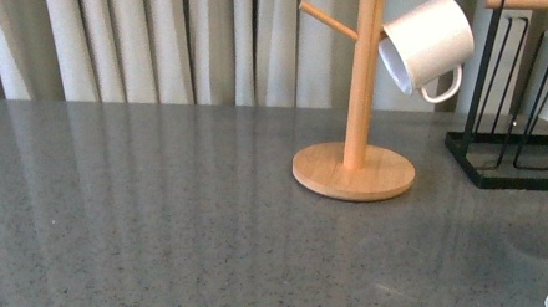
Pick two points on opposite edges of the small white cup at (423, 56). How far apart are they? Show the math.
True size: about 8.5 cm
Edge pixels: (390, 75), (471, 31)
Size in pixels = sqrt((471 - 390)^2 + (75 - 31)^2) = 92 px
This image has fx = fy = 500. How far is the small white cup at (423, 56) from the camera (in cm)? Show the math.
Distance from the camera = focal length * true size / size in pixels = 500 * 8.5 / 92 = 46.2 cm
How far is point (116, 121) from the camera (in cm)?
65.4
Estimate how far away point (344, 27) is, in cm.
44.0
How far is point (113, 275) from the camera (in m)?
0.363
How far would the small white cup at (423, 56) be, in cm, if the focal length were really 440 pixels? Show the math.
Distance from the camera = focal length * true size / size in pixels = 440 * 8.5 / 92 = 40.7 cm
